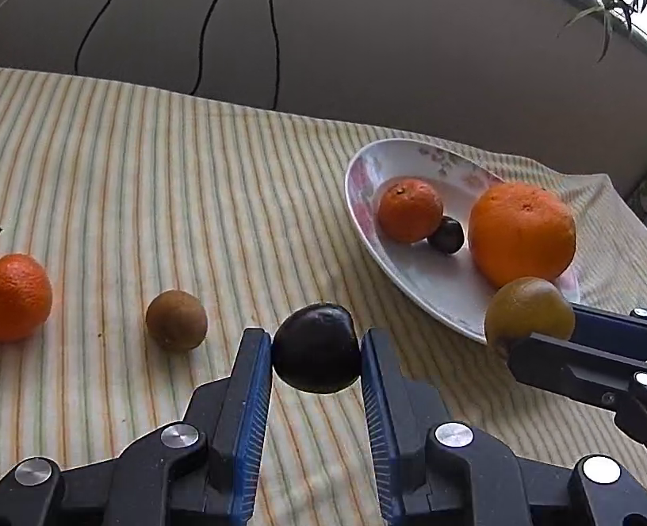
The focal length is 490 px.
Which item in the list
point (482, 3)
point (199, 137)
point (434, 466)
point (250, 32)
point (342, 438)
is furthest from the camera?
point (482, 3)

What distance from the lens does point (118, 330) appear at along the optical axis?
0.652 ft

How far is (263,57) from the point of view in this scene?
1.613ft

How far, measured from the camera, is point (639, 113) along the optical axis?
2.266 feet

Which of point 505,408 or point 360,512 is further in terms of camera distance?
point 505,408

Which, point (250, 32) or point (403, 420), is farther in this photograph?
point (250, 32)

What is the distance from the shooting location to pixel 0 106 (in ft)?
0.817

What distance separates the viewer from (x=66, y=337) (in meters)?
0.187

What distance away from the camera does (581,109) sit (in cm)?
65.7

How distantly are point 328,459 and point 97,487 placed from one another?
0.136 meters

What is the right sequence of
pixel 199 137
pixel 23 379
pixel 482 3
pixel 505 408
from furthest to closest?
pixel 482 3 > pixel 199 137 > pixel 505 408 > pixel 23 379

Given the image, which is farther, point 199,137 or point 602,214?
point 602,214

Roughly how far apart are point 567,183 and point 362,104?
263mm

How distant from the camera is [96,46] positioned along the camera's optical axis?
1.357ft

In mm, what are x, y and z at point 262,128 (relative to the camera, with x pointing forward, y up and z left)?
(339, 96, 44)

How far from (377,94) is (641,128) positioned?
0.530 m

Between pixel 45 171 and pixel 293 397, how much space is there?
17.9 centimetres

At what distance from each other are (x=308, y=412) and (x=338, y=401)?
1.7 centimetres

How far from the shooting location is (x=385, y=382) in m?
0.099

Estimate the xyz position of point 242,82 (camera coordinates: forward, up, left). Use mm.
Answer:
(509, 198, 90)

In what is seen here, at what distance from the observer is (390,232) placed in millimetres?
292

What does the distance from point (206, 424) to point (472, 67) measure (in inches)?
23.23

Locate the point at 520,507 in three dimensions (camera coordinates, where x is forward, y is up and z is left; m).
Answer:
(0.063, -0.037, -0.029)
